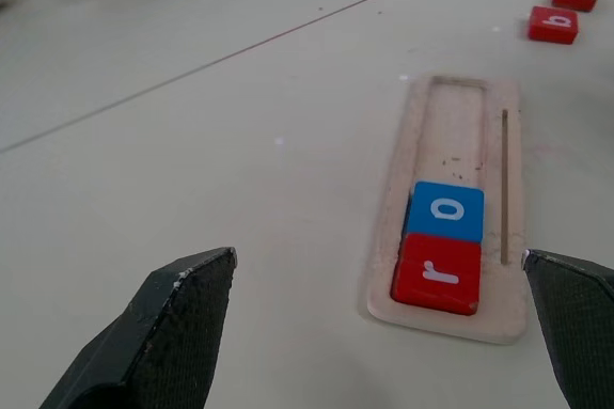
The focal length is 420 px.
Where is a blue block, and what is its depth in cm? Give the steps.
Location: (444, 210)
Edge pixels: (411, 206), (483, 216)
Apparent span = sqrt((483 - 411)^2 + (216 - 206)^2) = 73 px
Physical span: about 3.0 cm
Depth = focal length * physical span / apparent span = 420 * 3.0 / 73 = 17.3 cm
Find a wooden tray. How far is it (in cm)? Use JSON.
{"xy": [459, 138], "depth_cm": 21.7}
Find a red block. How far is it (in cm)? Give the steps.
Location: (438, 272)
Edge pixels: (398, 267), (479, 280)
Apparent span = sqrt((479 - 398)^2 + (280 - 267)^2) = 82 px
Physical span: about 3.1 cm
Depth = focal length * physical span / apparent span = 420 * 3.1 / 82 = 15.9 cm
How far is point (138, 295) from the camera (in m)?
0.070
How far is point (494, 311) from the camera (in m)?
0.155
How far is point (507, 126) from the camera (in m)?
0.221
